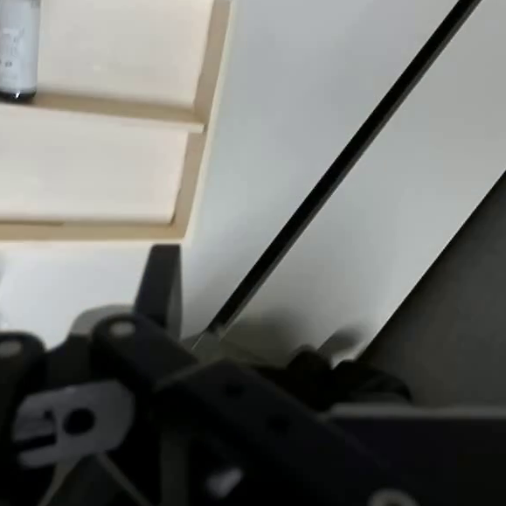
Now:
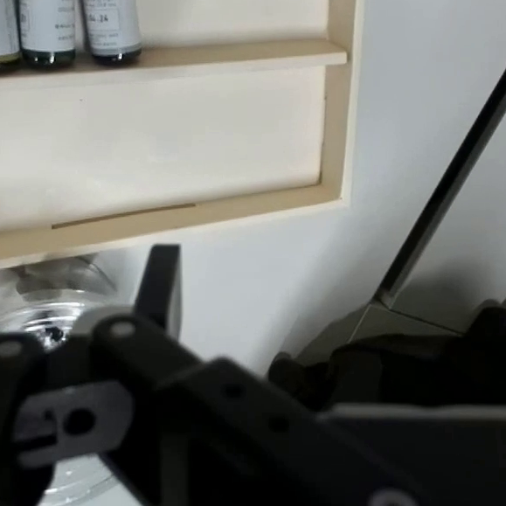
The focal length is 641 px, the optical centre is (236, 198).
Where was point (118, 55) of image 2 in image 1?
[15, 94]
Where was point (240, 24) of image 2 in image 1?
[123, 86]
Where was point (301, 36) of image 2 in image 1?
[172, 105]
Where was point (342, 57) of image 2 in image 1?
[199, 127]
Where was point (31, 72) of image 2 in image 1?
out of view
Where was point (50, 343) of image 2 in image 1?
out of view
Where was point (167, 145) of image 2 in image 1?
[45, 171]
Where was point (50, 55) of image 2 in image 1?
out of view
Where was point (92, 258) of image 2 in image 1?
out of view
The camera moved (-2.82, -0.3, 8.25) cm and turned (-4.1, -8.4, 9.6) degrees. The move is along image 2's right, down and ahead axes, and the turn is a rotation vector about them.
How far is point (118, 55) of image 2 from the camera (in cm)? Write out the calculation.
In image 1: (15, 94)
Lens distortion: small
Corrected for the turn = (15, 94) rotated by (4.1, 8.4, -9.6) degrees = (96, 81)
Shift in y = 81 - 55 = 26 px
Pixels from centre = 81 - 198 = -117 px
Depth = (focal length × move down - pixels from centre × move ahead) / shift = (641 × (-0.3) - (-117) × 8.25) / 26 = (-192.3 - (-965.25)) / 26 = 772.95 / 26 = 29.7 cm
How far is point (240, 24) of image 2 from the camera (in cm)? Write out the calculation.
In image 1: (123, 86)
Lens distortion: small
Corrected for the turn = (123, 86) rotated by (4.1, 8.4, -9.6) degrees = (196, 53)
Shift in x = 196 - 240 = -44 px
Pixels from centre = 196 - 236 = -40 px
Depth = (focal length × move right - pixels from centre × move ahead) / shift = (641 × (-2.82) - (-40) × 8.25) / (-44) = (-1807.62 - (-330)) / (-44) = -1477.62 / (-44) = 33.6 cm
